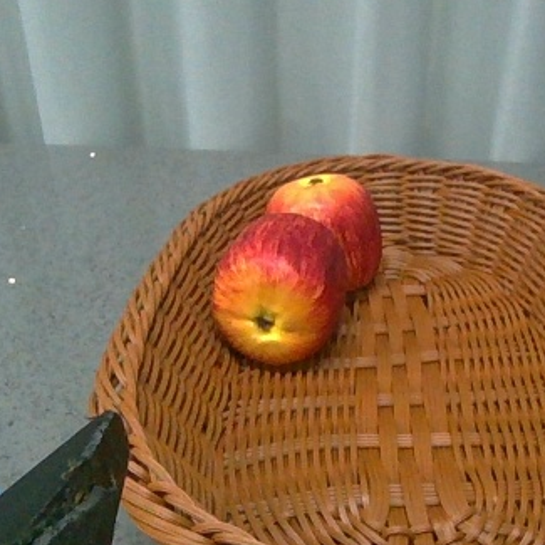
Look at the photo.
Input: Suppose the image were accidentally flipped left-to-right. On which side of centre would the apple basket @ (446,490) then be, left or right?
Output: Left.
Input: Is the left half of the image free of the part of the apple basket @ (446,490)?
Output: Yes.
